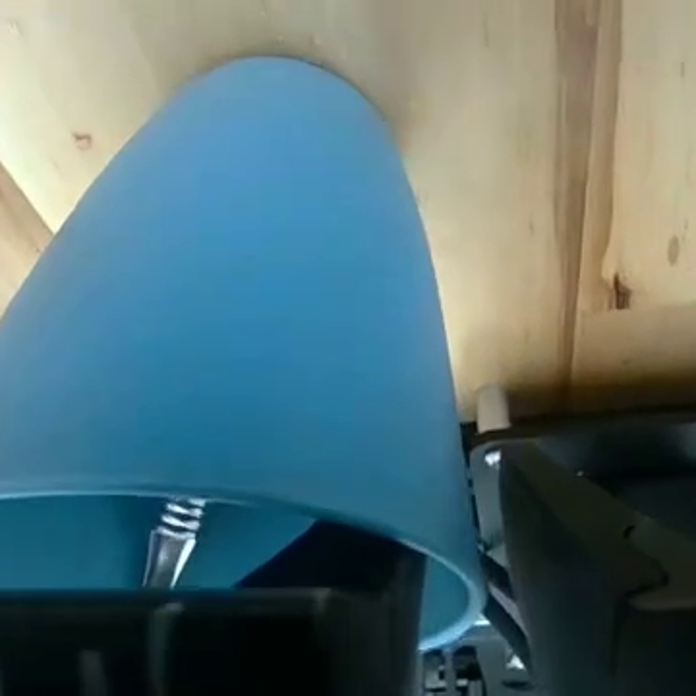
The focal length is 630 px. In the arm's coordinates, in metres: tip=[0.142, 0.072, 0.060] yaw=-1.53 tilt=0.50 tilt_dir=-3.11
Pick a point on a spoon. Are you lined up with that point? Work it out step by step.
Spoon: at (169, 542)
Going straight down, the gripper lands at: (471, 457)
Error right in the image ≈ -0.056 m
Error up in the image ≈ -0.018 m
Image right, in the arm's axes = (cos(yaw), sin(yaw)) = (cos(-1.53), sin(-1.53)) = (0.041, -0.999)
Image up, in the arm's axes = (-sin(yaw), cos(yaw)) = (0.999, 0.041)
Move = error right × image right + error up × image up = -0.056 × (0.041, -0.999) + (-0.018) × (0.999, 0.041) = (-0.020, 0.055) m
Target = tip + move = (0.142, 0.072) + (-0.020, 0.055) = (0.122, 0.127) m
Length of the move = √((-0.020)² + 0.055²) = 0.059 m
Lined up (within 0.02 m)? 0.059 ≥ 0.02, so no
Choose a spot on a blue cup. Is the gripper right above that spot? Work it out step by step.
Blue cup: at (202, 331)
Going straight down, the gripper lands at: (471, 457)
Error right in the image ≈ -0.035 m
Error up in the image ≈ 0.038 m
Image right, in the arm's axes = (cos(yaw), sin(yaw)) = (cos(-1.53), sin(-1.53)) = (0.041, -0.999)
Image up, in the arm's axes = (-sin(yaw), cos(yaw)) = (0.999, 0.041)
Move = error right × image right + error up × image up = -0.035 × (0.041, -0.999) + 0.038 × (0.999, 0.041) = (0.037, 0.037) m
Target = tip + move = (0.142, 0.072) + (0.037, 0.037) = (0.179, 0.109) m
Length of the move = √(0.037² + 0.037²) = 0.052 m
Lined up (within 0.02 m)? 0.052 ≥ 0.02, so no
